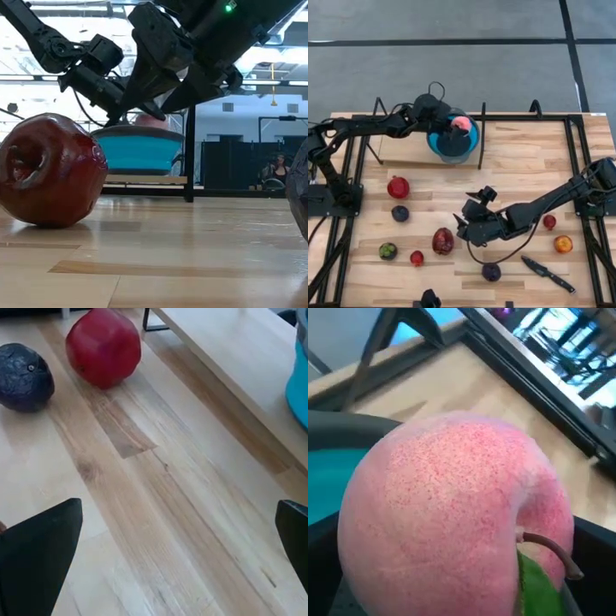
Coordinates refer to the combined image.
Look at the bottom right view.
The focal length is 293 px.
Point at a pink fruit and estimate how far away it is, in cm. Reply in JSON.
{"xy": [448, 524], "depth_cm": 6.9}
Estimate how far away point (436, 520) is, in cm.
6.9
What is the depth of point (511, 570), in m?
0.070
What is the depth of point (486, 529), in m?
0.069
